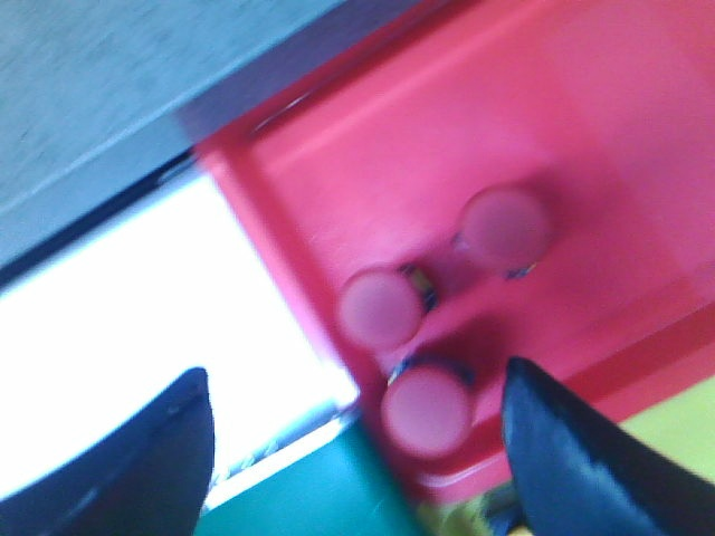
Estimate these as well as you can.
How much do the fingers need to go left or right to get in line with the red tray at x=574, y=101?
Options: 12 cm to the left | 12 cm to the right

12 cm to the right

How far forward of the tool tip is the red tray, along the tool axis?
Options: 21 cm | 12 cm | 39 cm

21 cm

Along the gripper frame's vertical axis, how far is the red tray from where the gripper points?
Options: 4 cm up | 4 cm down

4 cm up

